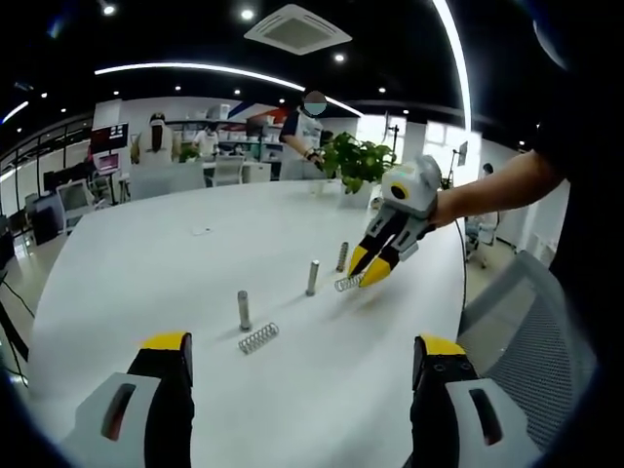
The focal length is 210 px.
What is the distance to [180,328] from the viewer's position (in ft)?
0.69

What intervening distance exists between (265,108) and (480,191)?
223.05 inches

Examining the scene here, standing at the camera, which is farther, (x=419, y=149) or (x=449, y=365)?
(x=419, y=149)

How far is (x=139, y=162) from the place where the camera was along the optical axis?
144.7 cm

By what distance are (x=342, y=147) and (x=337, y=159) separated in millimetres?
59

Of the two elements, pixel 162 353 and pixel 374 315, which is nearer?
pixel 162 353

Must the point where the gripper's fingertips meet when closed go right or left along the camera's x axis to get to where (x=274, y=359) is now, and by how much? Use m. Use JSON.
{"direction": "left", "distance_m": 0.041}

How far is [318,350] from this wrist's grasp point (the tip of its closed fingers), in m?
0.12

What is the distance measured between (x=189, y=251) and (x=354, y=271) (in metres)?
0.34

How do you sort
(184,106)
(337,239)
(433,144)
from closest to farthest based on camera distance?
(337,239)
(184,106)
(433,144)

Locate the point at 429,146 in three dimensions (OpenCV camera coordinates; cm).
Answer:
(309.0, -240.4, 422.0)

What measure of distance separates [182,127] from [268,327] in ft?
16.43

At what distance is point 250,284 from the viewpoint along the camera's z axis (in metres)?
0.32

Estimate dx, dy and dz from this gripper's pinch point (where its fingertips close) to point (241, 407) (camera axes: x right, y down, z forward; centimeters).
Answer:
(-6.6, 9.6, 2.1)

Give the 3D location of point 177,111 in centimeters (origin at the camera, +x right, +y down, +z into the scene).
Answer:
(-296.3, -291.9, 327.3)

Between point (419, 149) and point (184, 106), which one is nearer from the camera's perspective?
point (184, 106)

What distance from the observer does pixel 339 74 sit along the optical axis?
3.42 meters

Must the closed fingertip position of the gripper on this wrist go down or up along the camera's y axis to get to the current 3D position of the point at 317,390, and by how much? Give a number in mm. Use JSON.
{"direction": "down", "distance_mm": 91}

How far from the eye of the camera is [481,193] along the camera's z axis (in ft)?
0.79

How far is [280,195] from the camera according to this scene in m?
0.95

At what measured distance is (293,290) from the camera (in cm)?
32.1

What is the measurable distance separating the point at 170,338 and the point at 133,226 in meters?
0.62

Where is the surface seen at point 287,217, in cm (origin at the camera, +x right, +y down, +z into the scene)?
(-7.0, -7.2, 65.5)

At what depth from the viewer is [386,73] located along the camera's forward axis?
116.22 inches

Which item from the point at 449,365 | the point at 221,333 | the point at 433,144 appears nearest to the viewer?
the point at 449,365

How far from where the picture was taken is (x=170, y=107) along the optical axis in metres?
3.12

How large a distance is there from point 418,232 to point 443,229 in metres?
0.66
